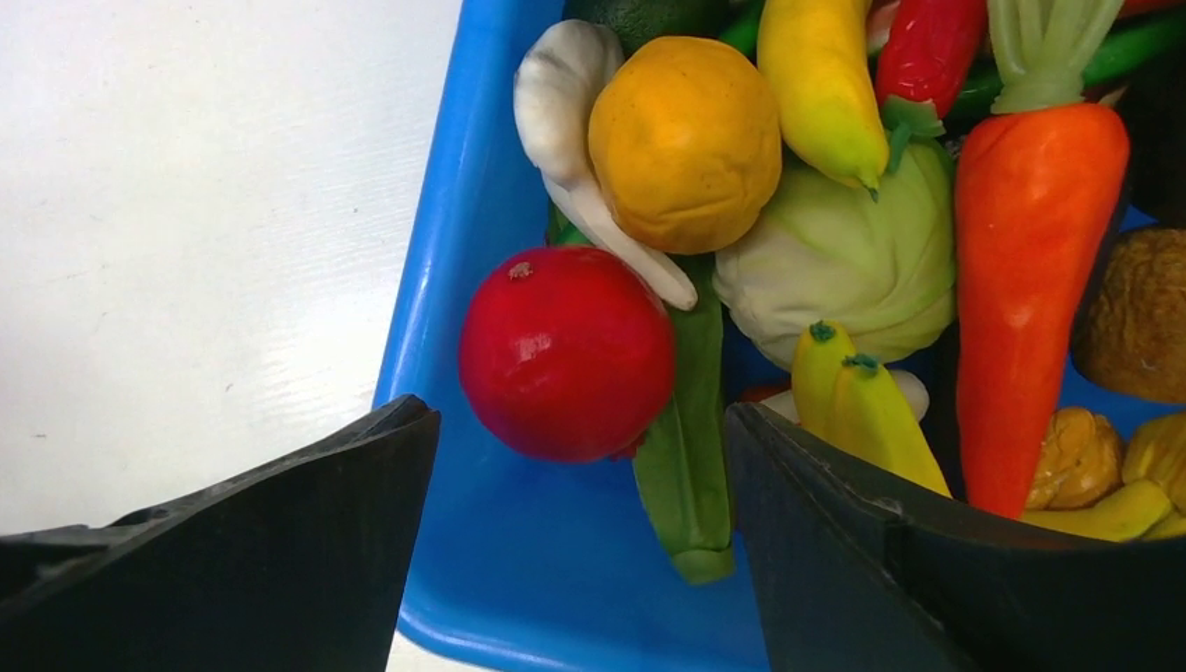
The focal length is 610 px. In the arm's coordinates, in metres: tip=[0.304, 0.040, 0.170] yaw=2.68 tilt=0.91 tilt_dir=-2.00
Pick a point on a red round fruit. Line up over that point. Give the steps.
Red round fruit: at (565, 363)
Where the gripper would land: (584, 397)
Offset right in the image ≈ -0.005 m
Offset up in the image ≈ 0.011 m
Image right, in the arm's axes = (cos(yaw), sin(yaw)) = (cos(2.68), sin(2.68)) = (-0.895, 0.445)
Image up, in the arm's axes = (-sin(yaw), cos(yaw)) = (-0.445, -0.895)
Move = offset right × image right + offset up × image up = -0.005 × (-0.895, 0.445) + 0.011 × (-0.445, -0.895) = (0.000, -0.012) m
New position = tip + move = (0.304, 0.040) + (0.000, -0.012) = (0.304, 0.028) m
Distance to move = √(0.000² + (-0.012)²) = 0.012 m
Already lined up (within 0.02 m)? 0.012 < 0.02, so yes
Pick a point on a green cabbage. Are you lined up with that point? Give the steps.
Green cabbage: at (842, 258)
Where the gripper would land: (584, 397)
Offset right in the image ≈ 0.082 m
Offset up in the image ≈ 0.044 m
Image right, in the arm's axes = (cos(yaw), sin(yaw)) = (cos(2.68), sin(2.68)) = (-0.895, 0.445)
Image up, in the arm's axes = (-sin(yaw), cos(yaw)) = (-0.445, -0.895)
Move = offset right × image right + offset up × image up = 0.082 × (-0.895, 0.445) + 0.044 × (-0.445, -0.895) = (-0.093, -0.003) m
New position = tip + move = (0.304, 0.040) + (-0.093, -0.003) = (0.211, 0.037) m
Distance to move = √((-0.093)² + (-0.003)²) = 0.093 m
Lined up (within 0.02 m)? 0.093 ≥ 0.02, so no
